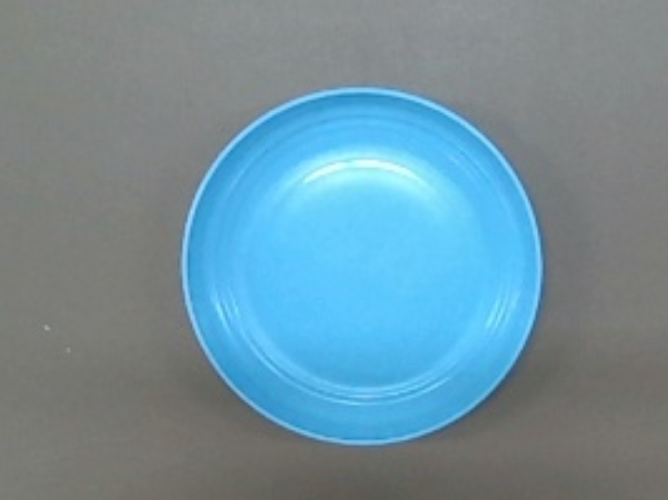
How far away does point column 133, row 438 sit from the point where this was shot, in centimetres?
57.8 cm.
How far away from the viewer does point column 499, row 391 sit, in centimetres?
55.5 cm.
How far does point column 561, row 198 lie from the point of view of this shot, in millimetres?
540 mm.
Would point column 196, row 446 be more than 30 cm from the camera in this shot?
Yes.
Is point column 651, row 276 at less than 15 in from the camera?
No.
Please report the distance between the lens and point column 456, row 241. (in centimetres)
54.2 cm.
